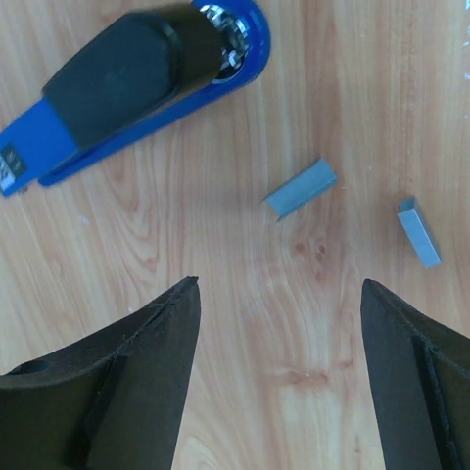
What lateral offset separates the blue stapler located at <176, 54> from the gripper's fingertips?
left: 3.0 centimetres
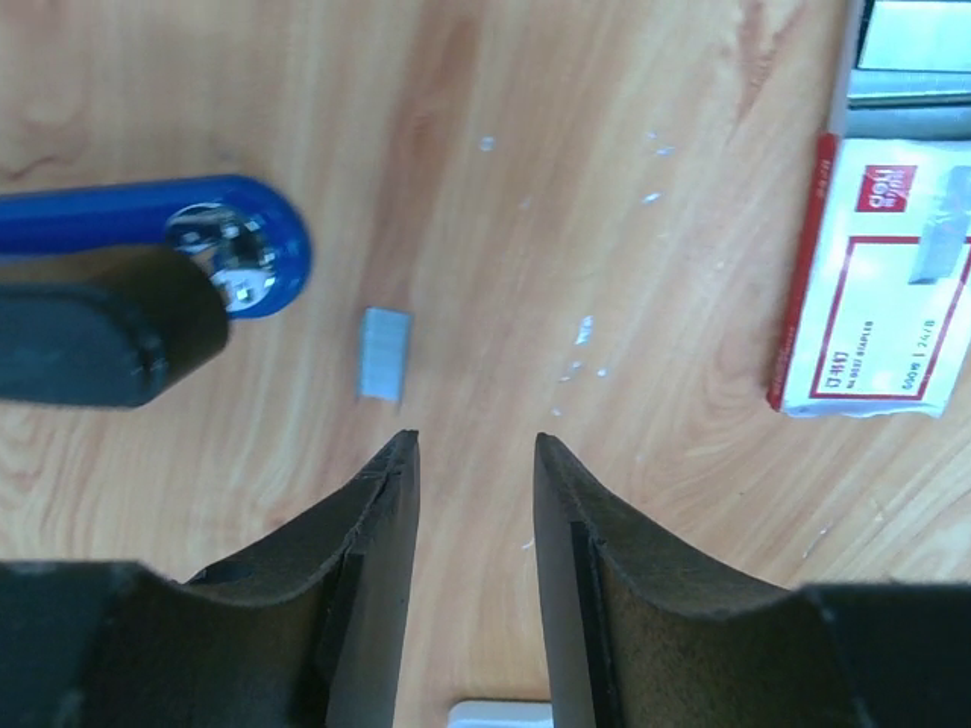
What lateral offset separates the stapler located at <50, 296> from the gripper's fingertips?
left: 7.6 centimetres
